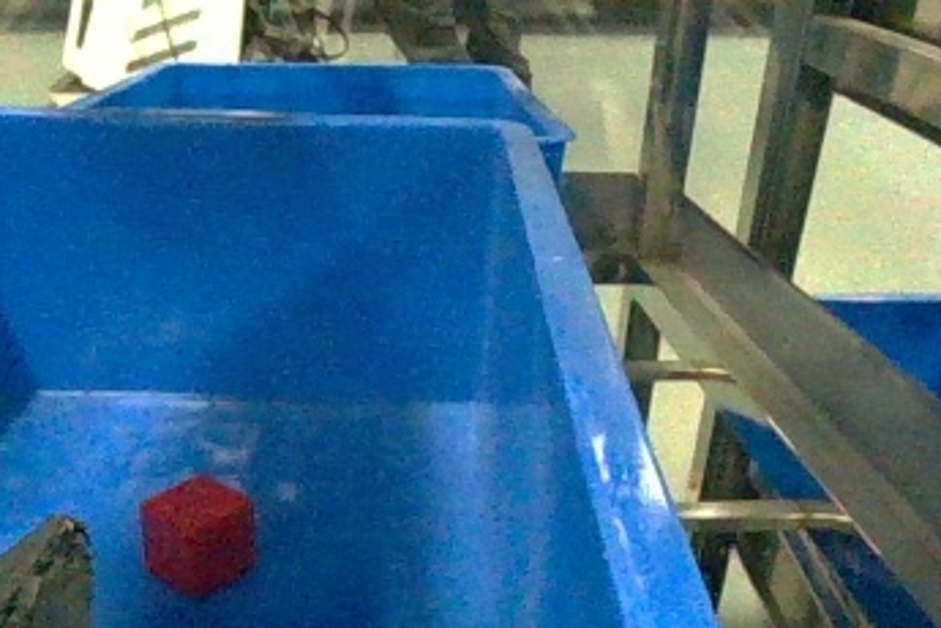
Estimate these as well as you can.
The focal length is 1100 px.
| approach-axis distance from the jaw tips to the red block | 281 mm |
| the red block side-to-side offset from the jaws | left: 120 mm |
